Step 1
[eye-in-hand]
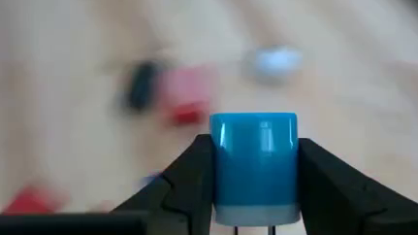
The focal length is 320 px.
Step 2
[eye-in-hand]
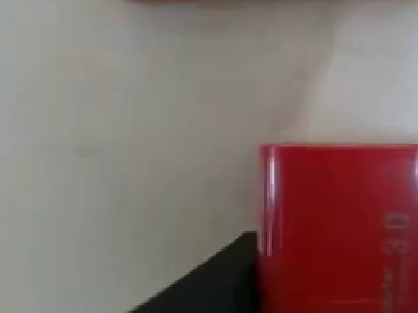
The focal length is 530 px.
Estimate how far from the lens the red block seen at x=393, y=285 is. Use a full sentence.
The camera is separated from the red block seen at x=393, y=285 by 3.1 inches.
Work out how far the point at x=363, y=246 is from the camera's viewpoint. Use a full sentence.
The distance from the camera to the point at x=363, y=246 is 3.2 inches.
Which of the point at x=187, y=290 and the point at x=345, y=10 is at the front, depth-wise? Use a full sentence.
Between the point at x=345, y=10 and the point at x=187, y=290, the nearer to the camera turns out to be the point at x=187, y=290.
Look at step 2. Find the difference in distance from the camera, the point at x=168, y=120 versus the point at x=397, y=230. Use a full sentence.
The camera's distance to the point at x=168, y=120 is greater than its distance to the point at x=397, y=230 by 1.3 inches.
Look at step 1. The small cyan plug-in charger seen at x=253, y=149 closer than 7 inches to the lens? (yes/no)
yes
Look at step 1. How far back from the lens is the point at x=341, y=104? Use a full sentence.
Seen from the camera, the point at x=341, y=104 lies at a depth of 13.3 inches.
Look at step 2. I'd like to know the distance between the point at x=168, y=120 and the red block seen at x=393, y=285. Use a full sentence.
Taking depth into account, the point at x=168, y=120 and the red block seen at x=393, y=285 are 2.3 inches apart.
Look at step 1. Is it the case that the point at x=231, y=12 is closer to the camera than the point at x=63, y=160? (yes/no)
no
